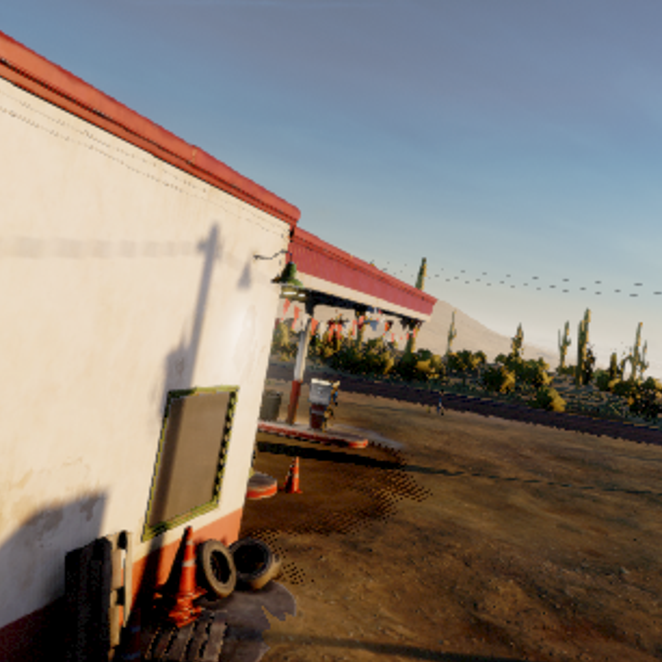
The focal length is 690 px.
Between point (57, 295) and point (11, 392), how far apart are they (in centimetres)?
81

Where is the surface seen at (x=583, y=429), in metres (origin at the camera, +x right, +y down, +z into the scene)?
(11.03, 4.19, 29.98)

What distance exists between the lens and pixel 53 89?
5034 millimetres

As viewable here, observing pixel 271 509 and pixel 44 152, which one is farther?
pixel 271 509

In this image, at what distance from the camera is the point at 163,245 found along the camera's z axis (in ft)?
22.7

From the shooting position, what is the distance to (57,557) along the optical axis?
247 inches

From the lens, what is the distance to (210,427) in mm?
8767

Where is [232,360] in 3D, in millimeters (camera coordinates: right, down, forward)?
(-1218, 335, 8888)

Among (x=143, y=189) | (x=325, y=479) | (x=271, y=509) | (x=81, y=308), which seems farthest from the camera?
(x=325, y=479)

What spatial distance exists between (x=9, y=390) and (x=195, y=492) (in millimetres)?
3739

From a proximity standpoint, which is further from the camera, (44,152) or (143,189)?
(143,189)

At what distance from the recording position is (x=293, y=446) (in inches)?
757

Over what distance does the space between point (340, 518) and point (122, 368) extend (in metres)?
7.43

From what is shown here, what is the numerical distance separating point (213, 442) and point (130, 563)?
2.09 m

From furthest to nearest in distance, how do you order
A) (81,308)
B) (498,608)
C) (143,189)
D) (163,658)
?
(498,608)
(163,658)
(143,189)
(81,308)

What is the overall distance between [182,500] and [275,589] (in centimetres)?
195

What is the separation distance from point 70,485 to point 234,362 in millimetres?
3048

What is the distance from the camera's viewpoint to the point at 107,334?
6329mm

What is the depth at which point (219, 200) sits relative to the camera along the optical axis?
7827 millimetres

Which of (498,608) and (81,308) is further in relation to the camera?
(498,608)

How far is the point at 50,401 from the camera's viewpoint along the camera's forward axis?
5.80 m

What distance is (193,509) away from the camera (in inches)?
341

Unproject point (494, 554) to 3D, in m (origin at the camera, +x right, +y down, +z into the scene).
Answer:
(2.86, 3.82, 12.19)
